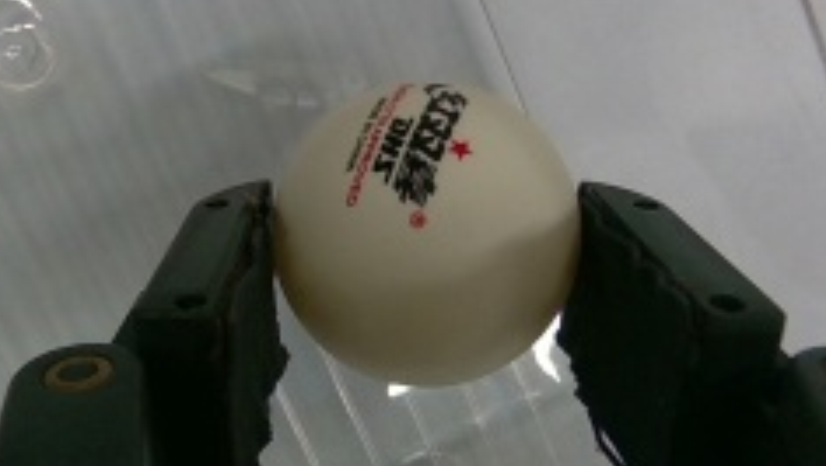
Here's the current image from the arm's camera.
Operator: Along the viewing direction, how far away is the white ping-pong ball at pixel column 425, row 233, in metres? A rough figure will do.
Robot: approx. 0.09 metres
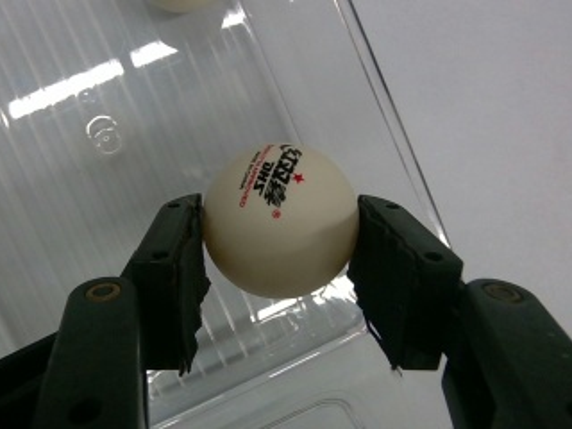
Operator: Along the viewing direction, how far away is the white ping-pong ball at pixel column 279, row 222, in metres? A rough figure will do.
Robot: approx. 0.09 metres
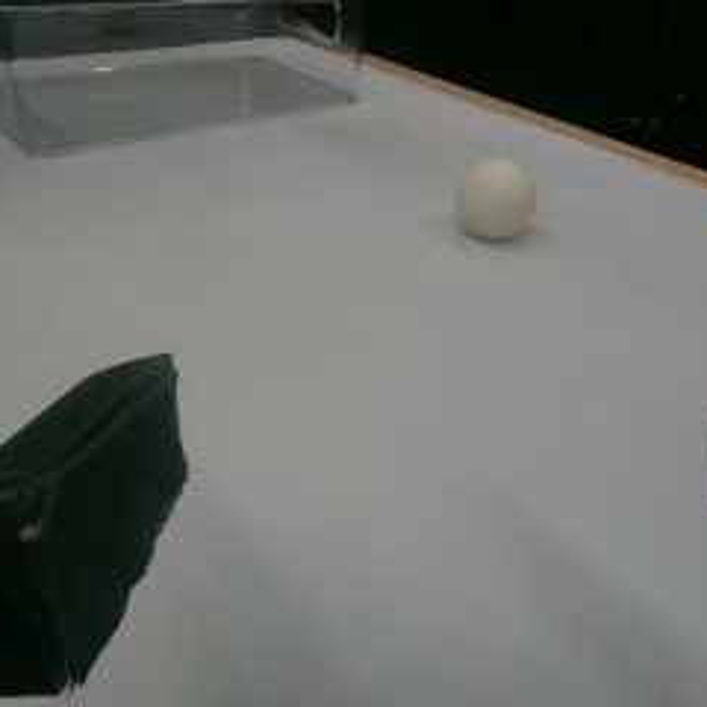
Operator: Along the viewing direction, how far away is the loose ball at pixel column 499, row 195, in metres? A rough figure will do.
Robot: approx. 0.31 metres
